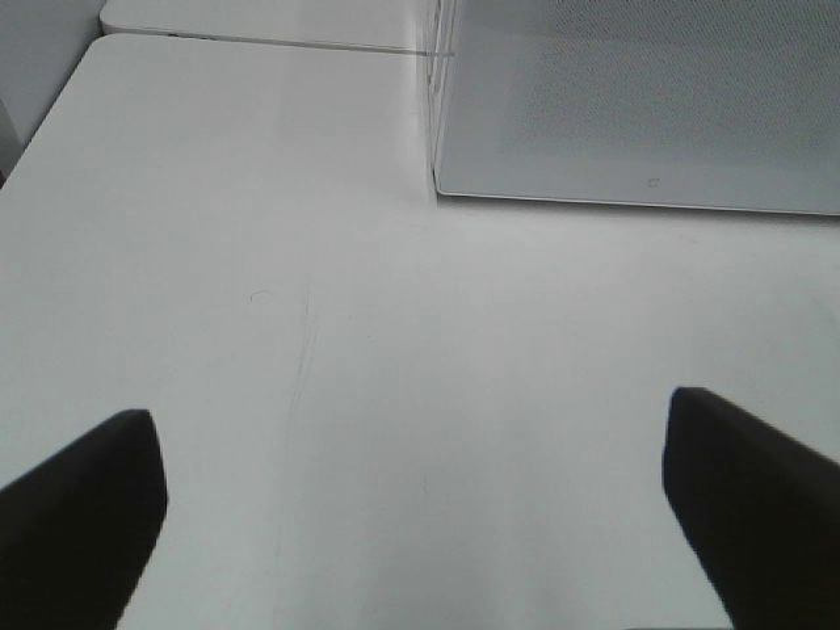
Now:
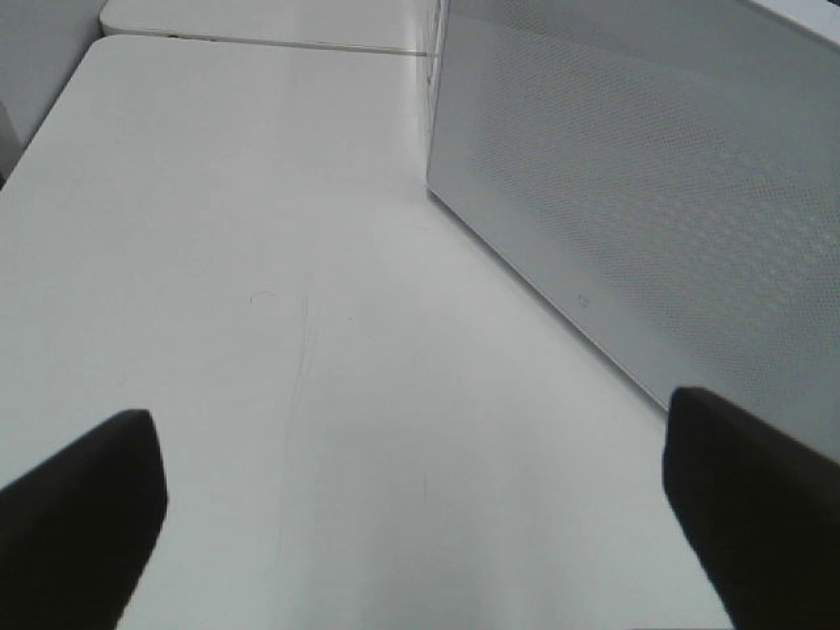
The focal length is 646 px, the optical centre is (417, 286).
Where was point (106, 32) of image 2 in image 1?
[106, 31]
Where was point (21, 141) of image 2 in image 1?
[21, 140]
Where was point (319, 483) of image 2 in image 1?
[320, 483]
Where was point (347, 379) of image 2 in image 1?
[347, 380]
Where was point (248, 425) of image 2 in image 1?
[249, 426]
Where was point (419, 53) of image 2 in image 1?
[419, 52]
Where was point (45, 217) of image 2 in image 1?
[45, 216]
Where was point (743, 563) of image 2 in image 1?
on the gripper
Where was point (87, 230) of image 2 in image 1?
[87, 229]
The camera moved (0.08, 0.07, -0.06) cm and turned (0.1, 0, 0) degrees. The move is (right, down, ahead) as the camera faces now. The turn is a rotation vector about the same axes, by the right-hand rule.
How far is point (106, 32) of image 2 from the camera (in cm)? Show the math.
In image 1: (106, 31)
Lens distortion: small
Without the rotation = (106, 31) rotated by (-0.1, 0, 0) degrees = (106, 32)
Parallax in x = 106 - 106 = 0 px, too small to triangulate
Estimated depth ≈ 69.5 cm
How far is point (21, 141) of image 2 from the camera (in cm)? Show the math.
In image 1: (21, 140)
Lens distortion: small
Without the rotation = (21, 140) rotated by (-0.1, 0, 0) degrees = (21, 141)
Parallax in x = 21 - 21 = 0 px, too small to triangulate
Estimated depth ≈ 54.9 cm
